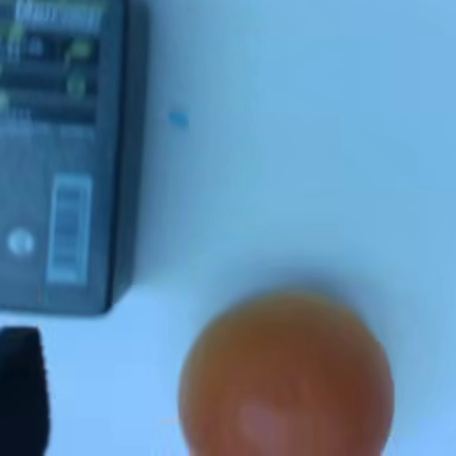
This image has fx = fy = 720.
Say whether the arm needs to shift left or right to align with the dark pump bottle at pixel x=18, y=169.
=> left
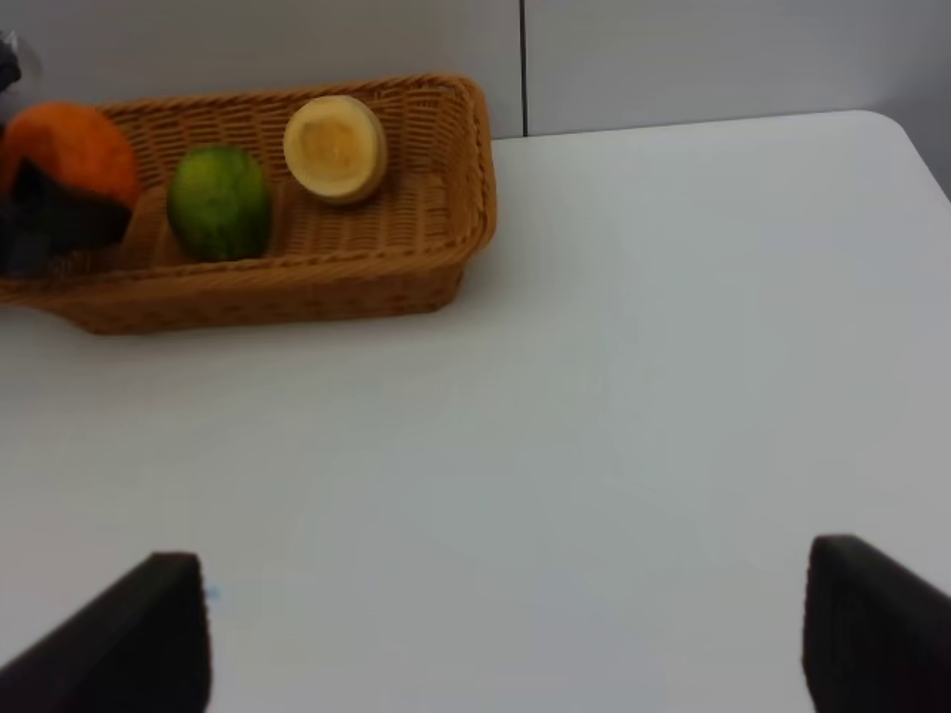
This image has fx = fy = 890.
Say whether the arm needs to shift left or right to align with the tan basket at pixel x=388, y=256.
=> left
